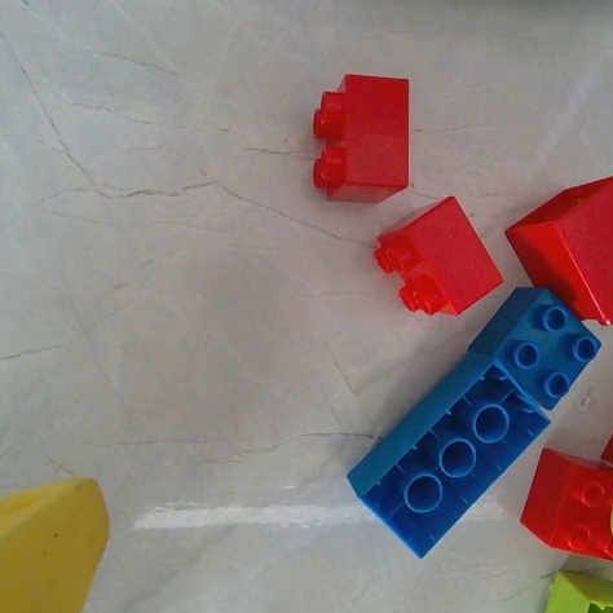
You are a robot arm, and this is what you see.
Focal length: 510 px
- If the long blue plastic brick near x=472, y=426 stays put and the red block near x=587, y=246 is nudged sideways toward it, is the red block near x=587, y=246 nudged left or right?
= left
- If the picture loses rows of pixels from its top, does the red block near x=587, y=246 outlast the long blue plastic brick near x=472, y=426?
= no
- Rotating the picture 90 degrees counterclockwise, which would sit farther left, the long blue plastic brick near x=472, y=426 or the red block near x=587, y=246?
= the red block
- Suppose the long blue plastic brick near x=472, y=426 is dragged straight away from the red block near x=587, y=246. Which way does it move in the camera's view, right or left?
= left
- From the wrist camera's view, on which side of the gripper, right or left, could another object sit while sharing the smaller blue brick near x=536, y=336's side?
= right
